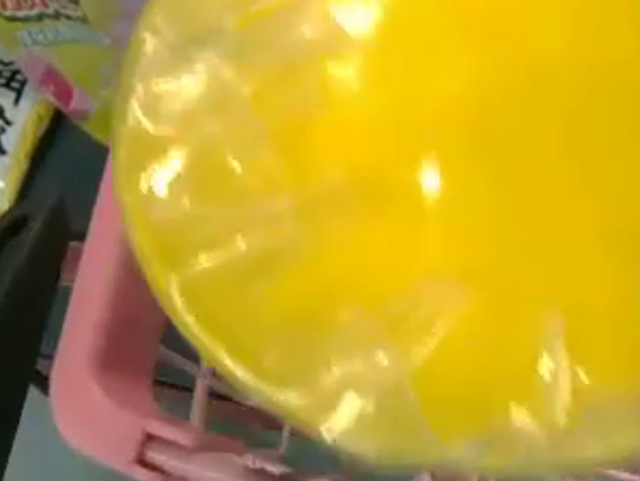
Let me know the depth of point [72, 126]. 48.1 centimeters
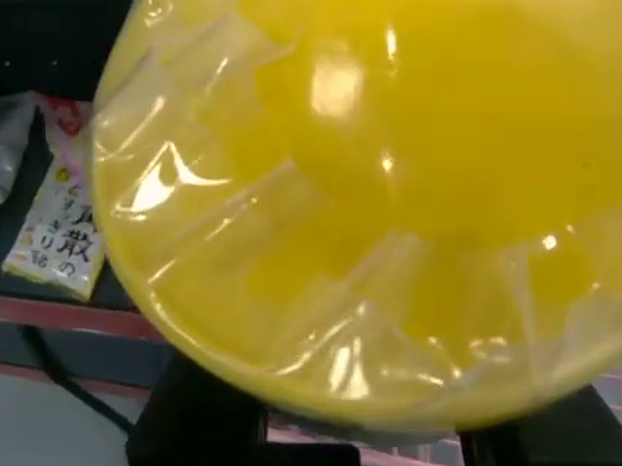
Let me know the depth of point [97, 413]. 97.5 centimeters
